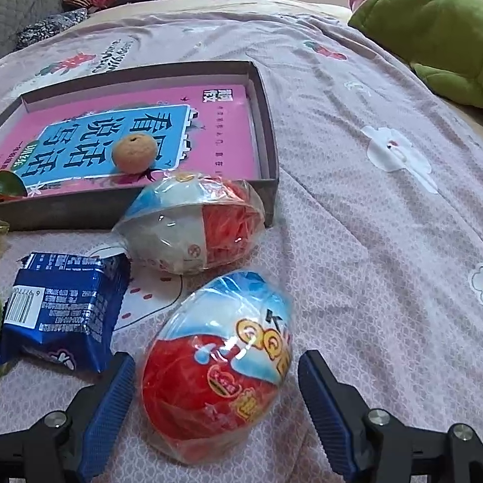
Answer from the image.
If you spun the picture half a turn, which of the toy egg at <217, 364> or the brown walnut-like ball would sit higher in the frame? The toy egg
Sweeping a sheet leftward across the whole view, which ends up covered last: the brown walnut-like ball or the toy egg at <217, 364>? The brown walnut-like ball
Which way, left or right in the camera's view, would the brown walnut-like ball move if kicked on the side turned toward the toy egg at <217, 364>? Left
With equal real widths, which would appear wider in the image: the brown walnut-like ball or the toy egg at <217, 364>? The toy egg
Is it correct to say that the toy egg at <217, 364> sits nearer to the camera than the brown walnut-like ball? Yes
